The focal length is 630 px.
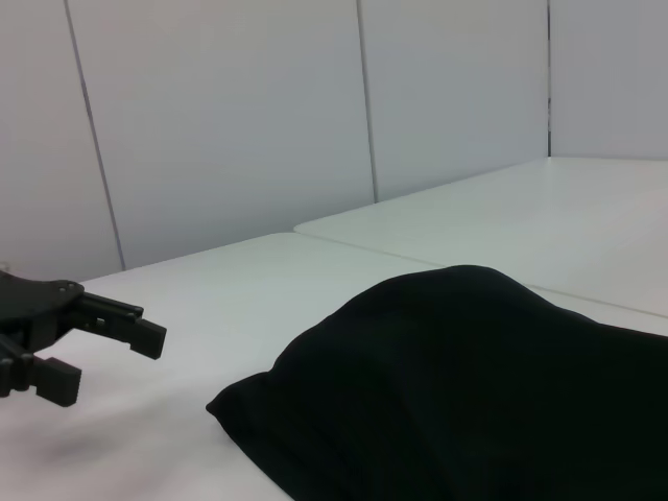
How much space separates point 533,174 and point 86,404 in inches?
33.15

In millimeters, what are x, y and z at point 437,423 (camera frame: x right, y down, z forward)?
(54, 95, 354)

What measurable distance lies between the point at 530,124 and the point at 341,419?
2.971 ft

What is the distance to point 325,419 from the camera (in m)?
0.37

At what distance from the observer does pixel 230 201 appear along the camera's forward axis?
0.87 m

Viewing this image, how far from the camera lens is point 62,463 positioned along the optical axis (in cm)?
36.0

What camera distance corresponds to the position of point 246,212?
88.7cm

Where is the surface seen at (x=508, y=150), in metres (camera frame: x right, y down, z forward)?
(0.300, -0.181, 1.130)

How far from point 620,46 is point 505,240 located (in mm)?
528

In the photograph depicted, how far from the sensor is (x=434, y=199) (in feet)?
3.15

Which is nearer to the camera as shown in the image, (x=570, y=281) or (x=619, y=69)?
(x=570, y=281)

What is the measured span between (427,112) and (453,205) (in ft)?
0.61

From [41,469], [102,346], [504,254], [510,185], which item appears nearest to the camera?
[41,469]

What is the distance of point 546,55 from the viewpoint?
3.696ft

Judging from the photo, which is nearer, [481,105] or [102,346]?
[102,346]

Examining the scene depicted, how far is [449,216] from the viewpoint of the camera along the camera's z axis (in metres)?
0.84

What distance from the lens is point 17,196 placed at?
0.74 meters

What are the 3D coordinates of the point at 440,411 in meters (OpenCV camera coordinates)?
(0.057, 0.091, 0.362)

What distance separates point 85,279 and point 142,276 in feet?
0.38

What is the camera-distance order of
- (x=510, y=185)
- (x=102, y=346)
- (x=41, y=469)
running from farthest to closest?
1. (x=510, y=185)
2. (x=102, y=346)
3. (x=41, y=469)

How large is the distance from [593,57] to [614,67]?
4.2 cm

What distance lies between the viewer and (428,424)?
353 mm

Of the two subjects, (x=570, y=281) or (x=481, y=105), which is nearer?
(x=570, y=281)
